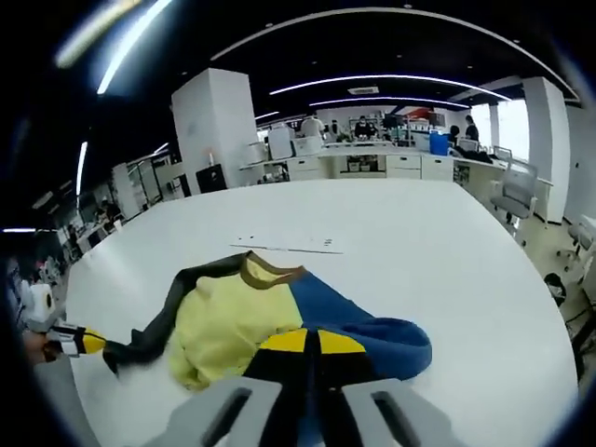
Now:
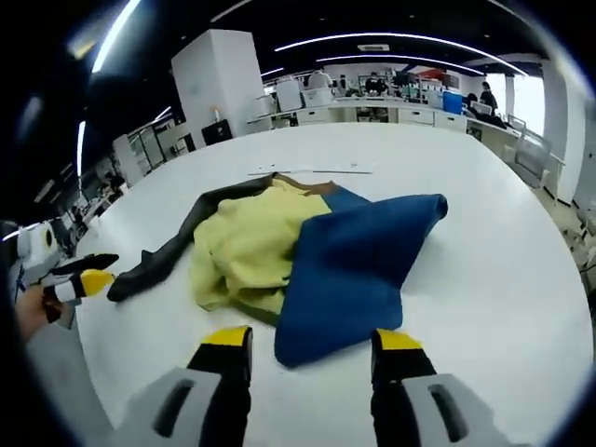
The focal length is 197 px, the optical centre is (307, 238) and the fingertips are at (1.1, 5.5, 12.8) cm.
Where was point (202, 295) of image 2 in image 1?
[181, 378]
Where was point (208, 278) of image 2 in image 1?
[183, 367]
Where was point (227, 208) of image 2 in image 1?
[203, 289]
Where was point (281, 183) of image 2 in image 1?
[254, 266]
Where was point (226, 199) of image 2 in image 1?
[204, 276]
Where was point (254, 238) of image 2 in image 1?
[218, 347]
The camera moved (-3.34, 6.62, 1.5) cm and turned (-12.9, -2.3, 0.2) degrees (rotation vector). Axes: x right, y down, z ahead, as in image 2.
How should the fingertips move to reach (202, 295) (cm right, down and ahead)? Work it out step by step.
In image 1: (181, 378)
Lens distortion: too large to triangulate
Depth ~ 16.5 cm
Right of the camera ~ -10.1 cm
Down from the camera ~ 5.6 cm
Offset = (right, down, depth) - fingertips = (-10.1, 5.6, 16.5) - (1.1, 5.5, 12.8) = (-11.2, 0.1, 3.7) cm
Between the fingers? no
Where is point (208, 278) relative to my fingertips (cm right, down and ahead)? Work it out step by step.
In image 1: (183, 367)
Lens distortion: too large to triangulate
Depth ~ 16.4 cm
Right of the camera ~ -9.3 cm
Down from the camera ~ 3.8 cm
Offset = (right, down, depth) - fingertips = (-9.3, 3.8, 16.4) - (1.1, 5.5, 12.8) = (-10.4, -1.7, 3.6) cm
Between the fingers? no
